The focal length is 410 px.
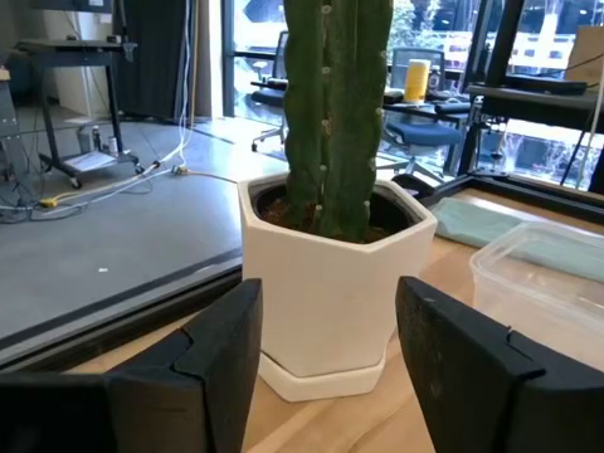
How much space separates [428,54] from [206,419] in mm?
2502

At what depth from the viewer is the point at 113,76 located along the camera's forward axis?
9.243ft

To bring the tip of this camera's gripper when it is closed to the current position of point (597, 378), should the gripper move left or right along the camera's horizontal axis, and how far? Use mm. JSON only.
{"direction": "right", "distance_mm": 36}

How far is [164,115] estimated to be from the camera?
3.743 m

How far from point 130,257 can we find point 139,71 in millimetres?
2455

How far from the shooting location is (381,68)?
9.21 inches

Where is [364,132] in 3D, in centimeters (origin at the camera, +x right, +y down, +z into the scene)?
(3.7, -5.6, 24.8)

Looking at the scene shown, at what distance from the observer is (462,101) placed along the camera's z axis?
1993 millimetres

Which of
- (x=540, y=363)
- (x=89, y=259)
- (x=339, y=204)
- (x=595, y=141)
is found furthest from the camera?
(x=89, y=259)

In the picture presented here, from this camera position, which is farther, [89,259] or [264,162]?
[264,162]

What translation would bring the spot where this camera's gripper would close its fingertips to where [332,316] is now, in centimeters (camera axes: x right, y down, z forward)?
(1.4, 4.0, 16.5)

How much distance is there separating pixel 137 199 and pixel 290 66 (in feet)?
8.278

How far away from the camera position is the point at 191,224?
227.9cm

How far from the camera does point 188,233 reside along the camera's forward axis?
2.181m

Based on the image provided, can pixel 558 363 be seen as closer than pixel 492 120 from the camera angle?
Yes

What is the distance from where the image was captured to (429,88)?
2216 mm

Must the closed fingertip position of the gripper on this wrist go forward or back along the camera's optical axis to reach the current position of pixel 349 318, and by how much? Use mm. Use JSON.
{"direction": "forward", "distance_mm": 169}

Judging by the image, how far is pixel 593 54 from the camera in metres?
1.025

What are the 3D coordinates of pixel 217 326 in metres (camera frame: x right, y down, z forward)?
(-0.016, 0.019, 0.077)

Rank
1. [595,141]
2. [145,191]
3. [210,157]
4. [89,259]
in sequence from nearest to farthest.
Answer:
[595,141] → [89,259] → [145,191] → [210,157]

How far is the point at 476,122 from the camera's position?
1.170 m

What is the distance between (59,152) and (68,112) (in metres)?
1.235

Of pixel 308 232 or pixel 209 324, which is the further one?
pixel 308 232

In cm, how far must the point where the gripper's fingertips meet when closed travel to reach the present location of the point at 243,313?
3.0

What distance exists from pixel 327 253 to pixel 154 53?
12.818 feet

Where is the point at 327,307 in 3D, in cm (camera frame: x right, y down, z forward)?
(1.7, 5.4, 27.2)

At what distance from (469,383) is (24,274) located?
2.081 meters
